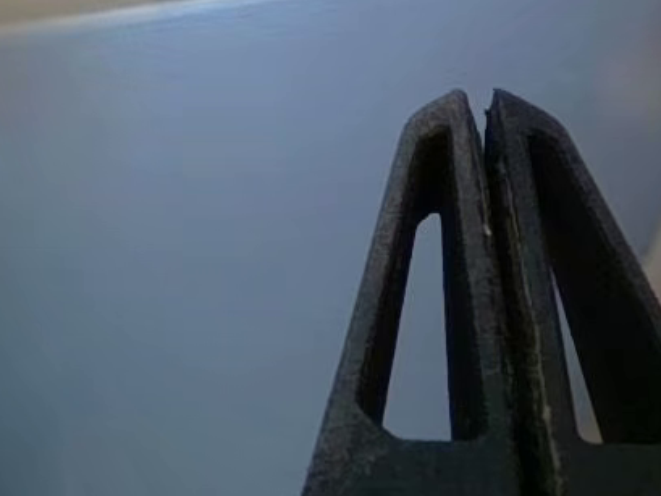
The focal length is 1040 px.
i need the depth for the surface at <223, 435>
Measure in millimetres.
It's about 965 millimetres away.

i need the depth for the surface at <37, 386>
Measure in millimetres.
It's about 813 millimetres away.

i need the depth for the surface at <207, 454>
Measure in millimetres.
It's about 985 millimetres away.

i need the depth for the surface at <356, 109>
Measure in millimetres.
It's about 674 millimetres away.

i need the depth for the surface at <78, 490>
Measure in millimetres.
It's about 966 millimetres away.

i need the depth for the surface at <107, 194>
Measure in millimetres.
It's about 667 millimetres away.

